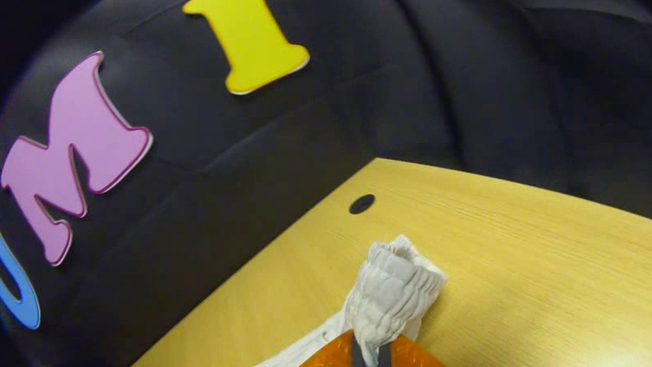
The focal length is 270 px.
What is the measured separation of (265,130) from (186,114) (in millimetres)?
162

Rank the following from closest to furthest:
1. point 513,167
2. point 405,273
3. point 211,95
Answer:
1. point 405,273
2. point 211,95
3. point 513,167

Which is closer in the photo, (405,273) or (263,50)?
(405,273)

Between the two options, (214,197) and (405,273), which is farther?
(214,197)

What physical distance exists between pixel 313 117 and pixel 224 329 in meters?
0.503

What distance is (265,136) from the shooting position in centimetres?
50.3

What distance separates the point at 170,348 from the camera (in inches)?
15.86

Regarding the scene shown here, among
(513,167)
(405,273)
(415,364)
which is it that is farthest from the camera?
(513,167)

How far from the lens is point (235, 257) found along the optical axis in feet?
1.786

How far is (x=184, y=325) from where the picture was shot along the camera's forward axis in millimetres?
459

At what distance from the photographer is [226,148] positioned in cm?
47.2

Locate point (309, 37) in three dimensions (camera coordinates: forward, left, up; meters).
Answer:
(0.478, 0.049, 0.356)

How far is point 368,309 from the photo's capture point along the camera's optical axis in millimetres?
124

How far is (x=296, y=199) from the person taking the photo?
58.0cm

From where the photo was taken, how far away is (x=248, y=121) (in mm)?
477

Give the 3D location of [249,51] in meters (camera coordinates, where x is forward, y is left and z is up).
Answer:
(0.432, 0.157, 0.293)

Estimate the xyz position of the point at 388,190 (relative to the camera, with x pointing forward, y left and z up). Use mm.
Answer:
(515, -126, -15)

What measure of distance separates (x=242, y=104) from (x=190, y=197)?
221 mm

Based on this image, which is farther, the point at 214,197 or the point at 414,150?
the point at 414,150

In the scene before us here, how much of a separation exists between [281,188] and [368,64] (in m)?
0.385

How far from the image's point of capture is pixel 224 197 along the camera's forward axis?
19.52 inches

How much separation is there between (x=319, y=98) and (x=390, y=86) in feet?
0.673

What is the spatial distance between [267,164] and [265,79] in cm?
19.4
